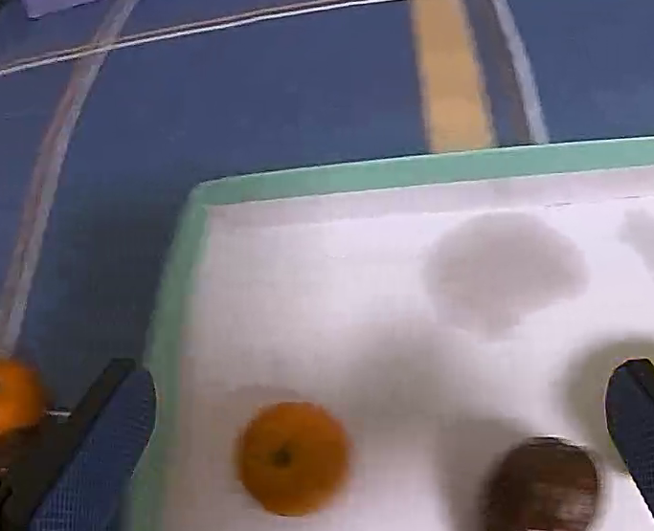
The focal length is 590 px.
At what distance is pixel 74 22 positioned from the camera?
36.5 cm

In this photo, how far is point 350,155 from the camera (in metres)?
0.242

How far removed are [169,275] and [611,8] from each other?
0.827ft

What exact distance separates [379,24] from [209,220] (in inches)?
5.58

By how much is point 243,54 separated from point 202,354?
0.549ft

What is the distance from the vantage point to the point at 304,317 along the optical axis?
0.214 m

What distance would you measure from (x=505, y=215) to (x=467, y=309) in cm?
4.2

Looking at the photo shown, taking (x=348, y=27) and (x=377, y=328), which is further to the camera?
(x=348, y=27)

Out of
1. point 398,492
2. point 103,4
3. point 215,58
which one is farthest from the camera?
point 103,4

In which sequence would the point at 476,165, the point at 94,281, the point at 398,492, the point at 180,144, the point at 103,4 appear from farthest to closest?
the point at 103,4 > the point at 180,144 > the point at 94,281 > the point at 476,165 > the point at 398,492

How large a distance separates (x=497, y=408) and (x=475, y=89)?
5.48 inches

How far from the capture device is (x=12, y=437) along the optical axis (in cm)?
19.1

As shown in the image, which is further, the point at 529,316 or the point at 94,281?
the point at 94,281

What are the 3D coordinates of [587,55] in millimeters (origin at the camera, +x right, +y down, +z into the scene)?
(122, -98, 244)

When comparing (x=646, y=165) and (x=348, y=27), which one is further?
(x=348, y=27)

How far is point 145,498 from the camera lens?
0.556 feet

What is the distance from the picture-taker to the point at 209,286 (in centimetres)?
22.4

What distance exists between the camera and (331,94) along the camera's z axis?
264mm

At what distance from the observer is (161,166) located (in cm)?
26.8

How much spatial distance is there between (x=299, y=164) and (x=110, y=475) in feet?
0.581

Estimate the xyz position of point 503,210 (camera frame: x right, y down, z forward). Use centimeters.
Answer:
(6.7, -2.0, 21.7)

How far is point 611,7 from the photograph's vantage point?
260 mm

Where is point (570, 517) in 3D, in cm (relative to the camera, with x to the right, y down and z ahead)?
(6.2, 6.9, 13.6)
